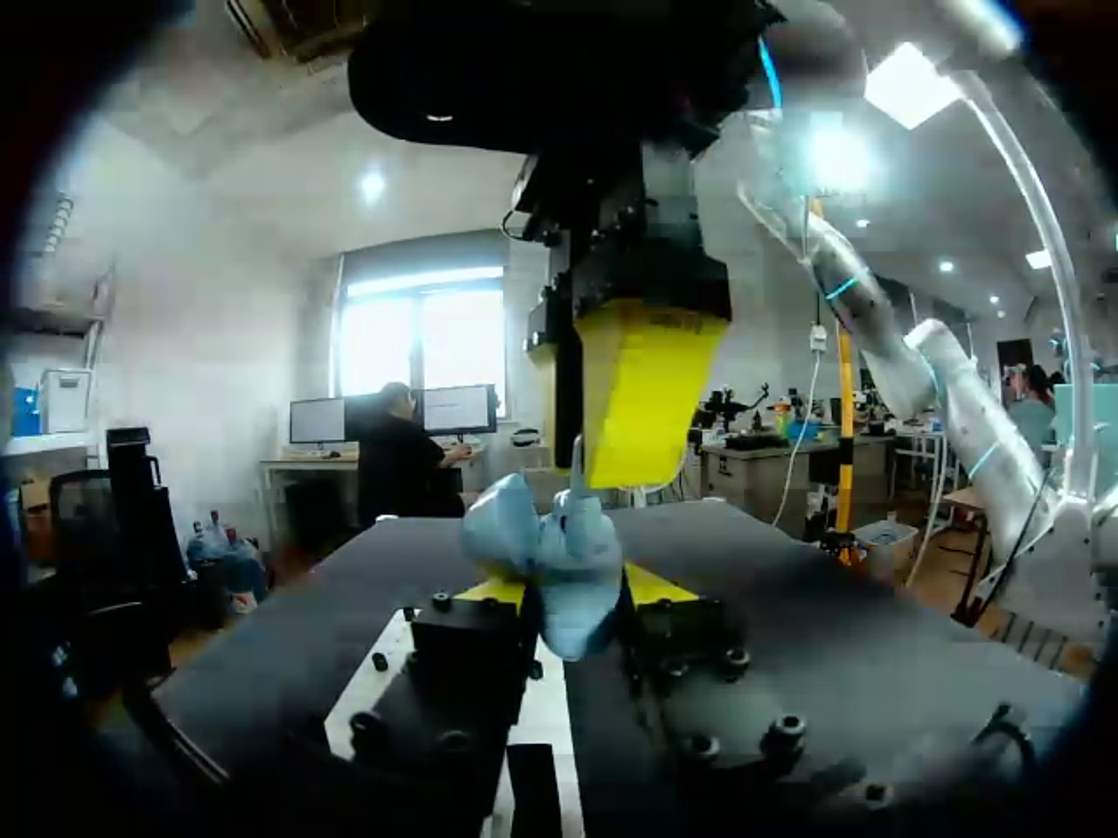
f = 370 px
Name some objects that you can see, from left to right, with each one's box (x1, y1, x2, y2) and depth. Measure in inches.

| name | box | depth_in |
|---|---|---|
| black office chair | [285, 477, 356, 557] | 93.2 |
| computer monitor | [290, 398, 346, 443] | 90.3 |
| computer monitor | [344, 393, 383, 442] | 92.8 |
| computer monitor | [418, 384, 496, 435] | 94.4 |
| yellow pole | [811, 199, 854, 564] | 31.6 |

